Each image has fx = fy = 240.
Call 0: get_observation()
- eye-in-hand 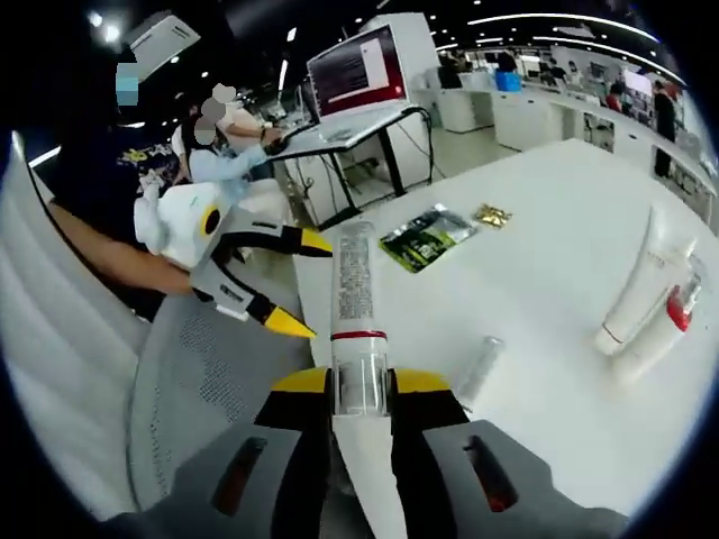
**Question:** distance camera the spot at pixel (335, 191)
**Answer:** 180.8 cm

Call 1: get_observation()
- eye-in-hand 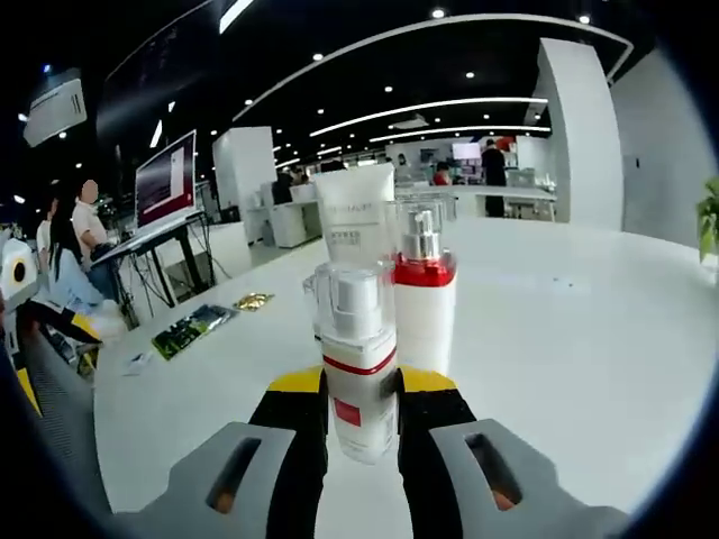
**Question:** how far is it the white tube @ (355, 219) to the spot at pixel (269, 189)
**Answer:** 400.7 cm

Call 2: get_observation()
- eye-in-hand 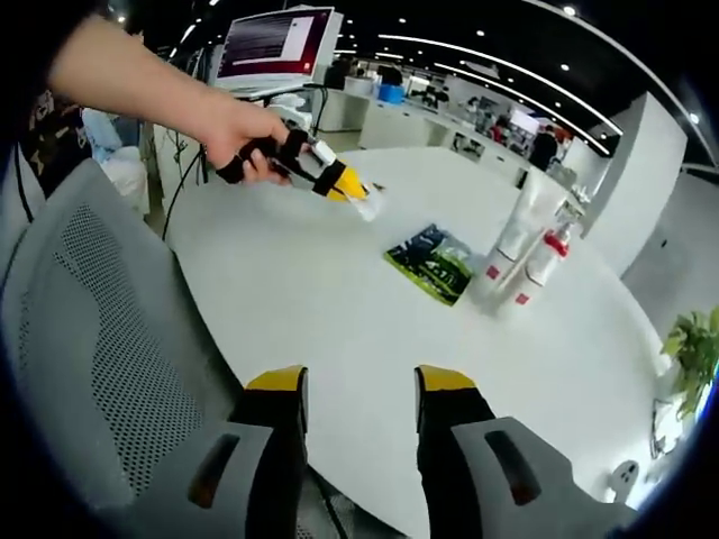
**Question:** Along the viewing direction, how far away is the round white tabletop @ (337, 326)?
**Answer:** 23.2 cm

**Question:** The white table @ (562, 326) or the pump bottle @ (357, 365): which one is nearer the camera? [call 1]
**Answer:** the pump bottle

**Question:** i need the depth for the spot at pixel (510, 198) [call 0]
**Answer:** 40.8 cm

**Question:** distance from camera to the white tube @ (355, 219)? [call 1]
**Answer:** 15.1 cm

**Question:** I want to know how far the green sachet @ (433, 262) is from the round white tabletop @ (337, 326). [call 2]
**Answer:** 17.5 cm

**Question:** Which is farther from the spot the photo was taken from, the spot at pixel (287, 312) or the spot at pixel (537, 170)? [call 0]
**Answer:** the spot at pixel (537, 170)

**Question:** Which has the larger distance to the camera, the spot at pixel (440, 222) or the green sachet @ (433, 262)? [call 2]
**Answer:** the spot at pixel (440, 222)

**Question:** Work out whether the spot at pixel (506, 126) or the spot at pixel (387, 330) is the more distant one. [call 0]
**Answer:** the spot at pixel (506, 126)

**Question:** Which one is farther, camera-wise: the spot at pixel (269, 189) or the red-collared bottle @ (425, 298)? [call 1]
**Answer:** the spot at pixel (269, 189)

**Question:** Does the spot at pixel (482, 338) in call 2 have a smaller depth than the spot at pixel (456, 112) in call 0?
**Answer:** yes

